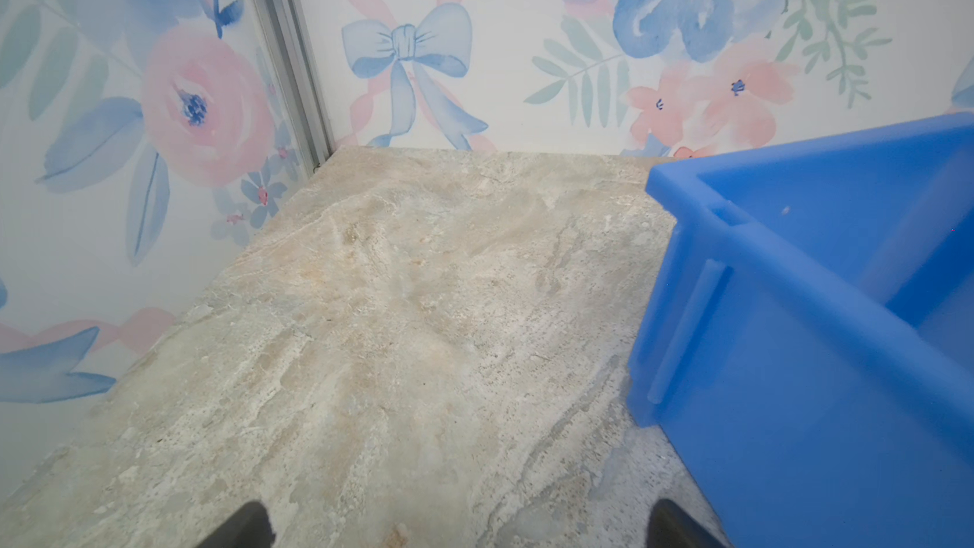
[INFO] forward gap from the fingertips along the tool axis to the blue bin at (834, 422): 1.8 cm.
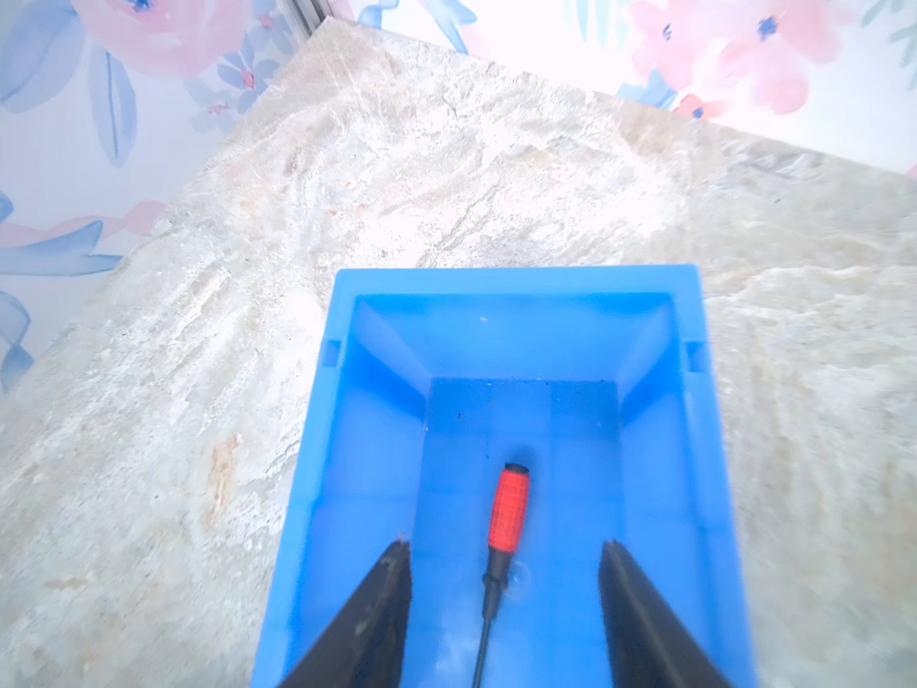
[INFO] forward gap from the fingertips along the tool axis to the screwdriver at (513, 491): 9.8 cm.
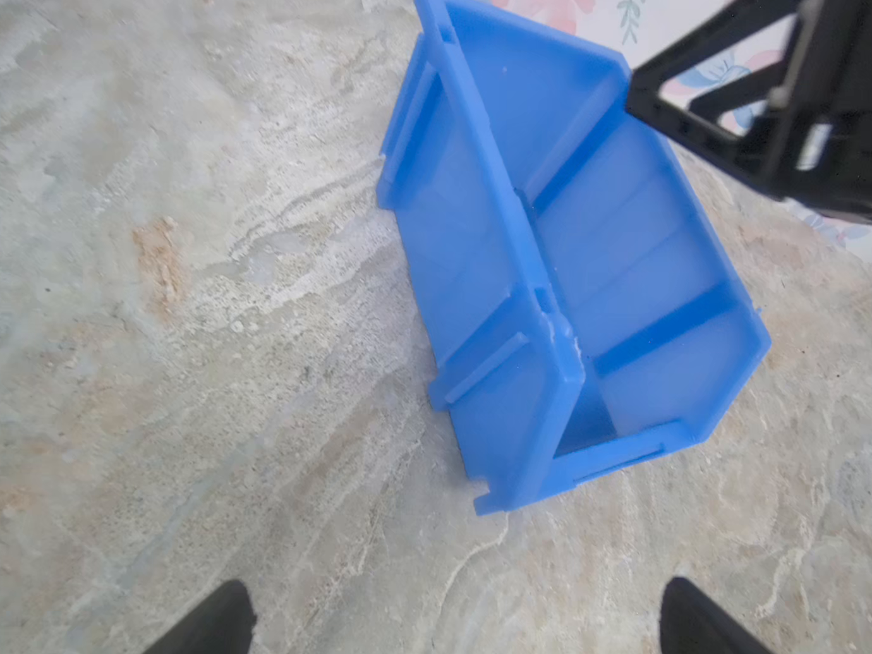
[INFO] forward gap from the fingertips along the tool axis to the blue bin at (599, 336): 21.8 cm.
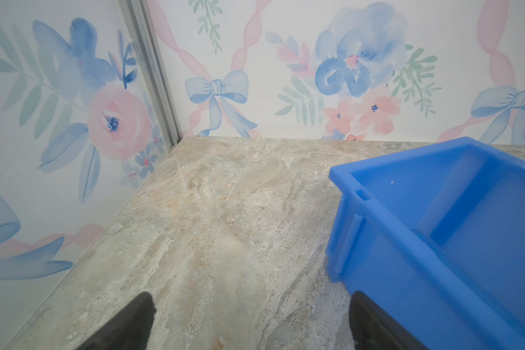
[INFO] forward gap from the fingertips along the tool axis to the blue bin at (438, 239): 11.9 cm.
